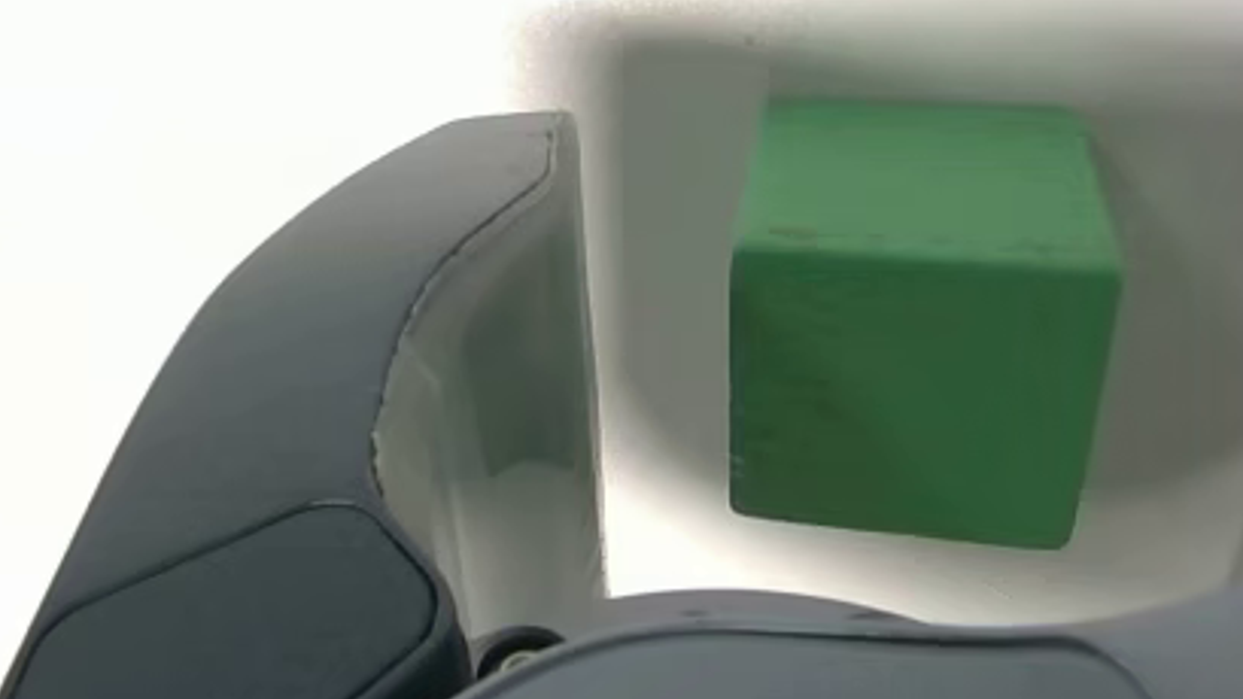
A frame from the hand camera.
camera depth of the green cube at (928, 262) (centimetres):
13
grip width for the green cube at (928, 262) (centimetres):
4
